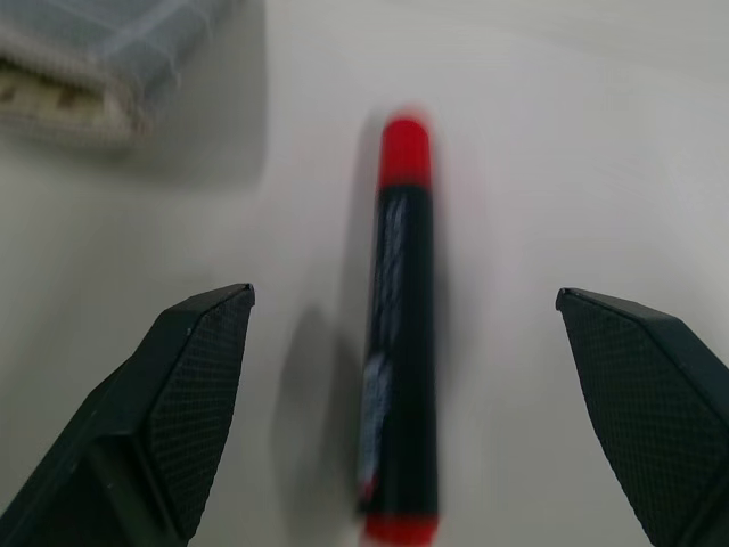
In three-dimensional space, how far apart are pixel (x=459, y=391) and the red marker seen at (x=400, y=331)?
approximately 25 mm

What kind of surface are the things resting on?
They are resting on a plain, smooth, whitish surface.

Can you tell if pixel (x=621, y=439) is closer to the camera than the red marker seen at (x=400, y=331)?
yes

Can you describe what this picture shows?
A slightly blurry black and red marker lies on a pale surface between two black gripper fingers, with part of a grey checked fabric item in the top left corner.

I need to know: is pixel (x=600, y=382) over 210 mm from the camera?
no

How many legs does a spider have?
A spider has eight legs.

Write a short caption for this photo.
A black marker with a red cap lies between two dark gripper fingers.

